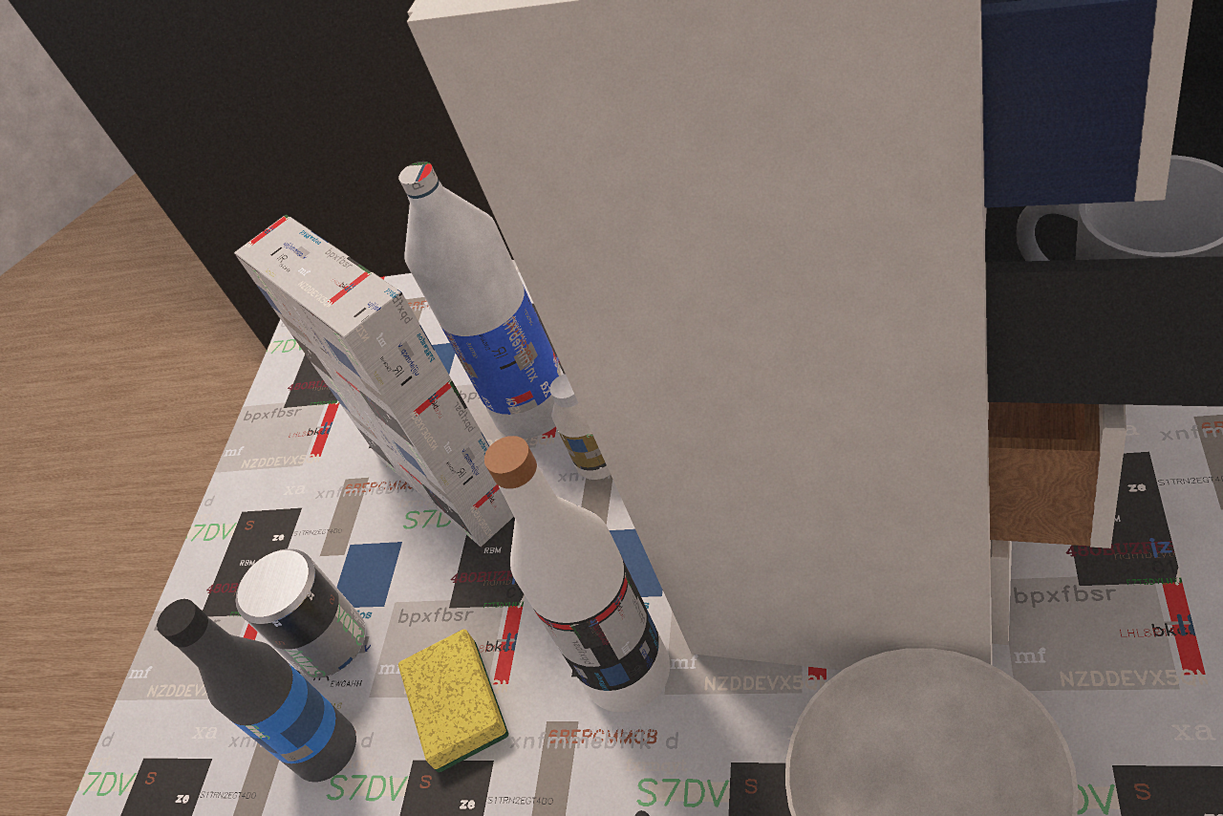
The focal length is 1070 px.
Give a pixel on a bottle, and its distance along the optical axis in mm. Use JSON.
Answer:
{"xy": [579, 586], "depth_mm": 744}

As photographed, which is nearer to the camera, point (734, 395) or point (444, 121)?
point (734, 395)

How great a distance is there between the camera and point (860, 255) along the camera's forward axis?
0.51 m

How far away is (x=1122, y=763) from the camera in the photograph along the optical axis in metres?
0.75

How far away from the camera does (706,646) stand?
881 millimetres

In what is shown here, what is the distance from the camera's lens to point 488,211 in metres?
2.00

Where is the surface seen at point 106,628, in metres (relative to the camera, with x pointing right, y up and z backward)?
(-0.989, -0.431, -2.104)

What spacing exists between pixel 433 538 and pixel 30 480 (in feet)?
5.98

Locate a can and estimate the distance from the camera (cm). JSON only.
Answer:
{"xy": [301, 612], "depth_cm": 91.4}

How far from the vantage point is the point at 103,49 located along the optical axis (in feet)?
5.97

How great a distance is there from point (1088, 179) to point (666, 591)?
45.5 centimetres

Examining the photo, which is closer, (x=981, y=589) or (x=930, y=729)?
(x=981, y=589)

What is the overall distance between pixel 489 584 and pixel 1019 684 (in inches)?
18.58

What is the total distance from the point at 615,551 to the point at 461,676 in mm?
230

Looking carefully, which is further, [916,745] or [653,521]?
[916,745]

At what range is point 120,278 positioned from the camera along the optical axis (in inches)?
114.71

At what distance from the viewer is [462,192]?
197.3 cm

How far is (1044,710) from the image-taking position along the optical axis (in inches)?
28.97

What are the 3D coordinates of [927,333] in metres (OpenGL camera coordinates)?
(0.159, 0.037, -0.541)
